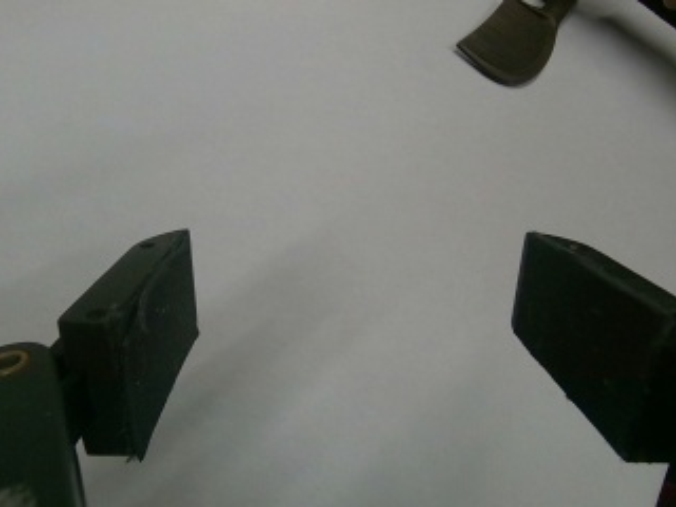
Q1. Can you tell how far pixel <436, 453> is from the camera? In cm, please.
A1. 15.6 centimeters

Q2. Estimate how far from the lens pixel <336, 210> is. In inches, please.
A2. 7.7 inches

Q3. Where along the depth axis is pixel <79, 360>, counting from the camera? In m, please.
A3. 0.064 meters

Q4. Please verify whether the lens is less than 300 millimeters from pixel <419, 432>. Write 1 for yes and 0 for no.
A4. 1

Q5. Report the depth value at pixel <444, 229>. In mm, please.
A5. 214 millimeters

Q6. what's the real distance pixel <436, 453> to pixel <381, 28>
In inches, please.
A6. 9.5 inches

